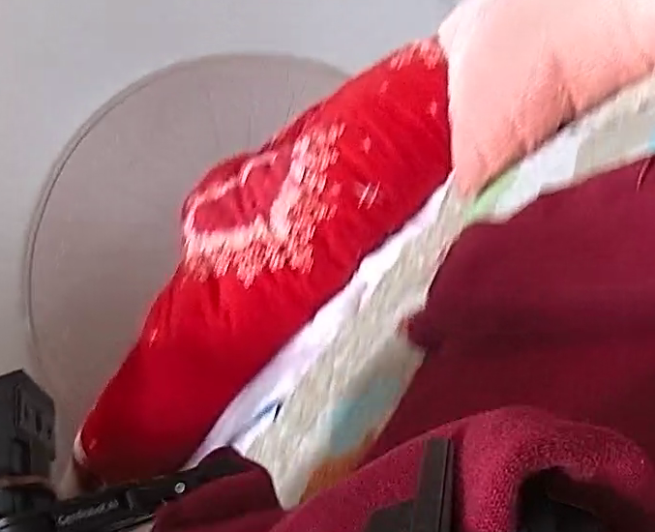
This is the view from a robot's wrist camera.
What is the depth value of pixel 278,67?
2.03 m.
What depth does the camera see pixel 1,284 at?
1.52 m.
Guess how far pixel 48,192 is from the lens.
1.62 m.
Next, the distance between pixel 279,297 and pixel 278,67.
1.43 m.
